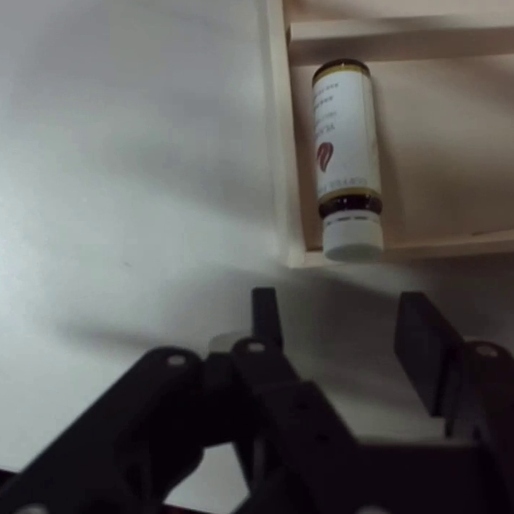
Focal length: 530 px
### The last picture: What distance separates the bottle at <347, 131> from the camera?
approximately 20.7 cm

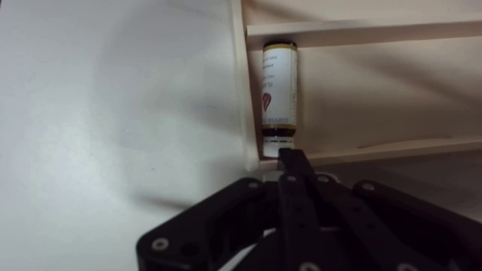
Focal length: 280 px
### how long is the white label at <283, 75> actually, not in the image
approximately 5.3 cm

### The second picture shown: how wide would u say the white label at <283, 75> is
approximately 2.4 cm

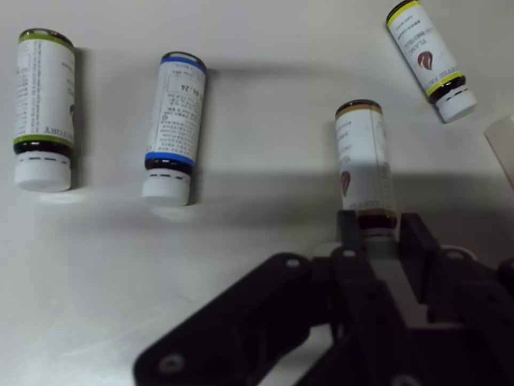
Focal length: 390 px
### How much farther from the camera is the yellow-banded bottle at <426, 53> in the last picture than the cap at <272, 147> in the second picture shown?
4.7 cm

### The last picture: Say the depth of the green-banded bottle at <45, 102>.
approximately 18.2 cm

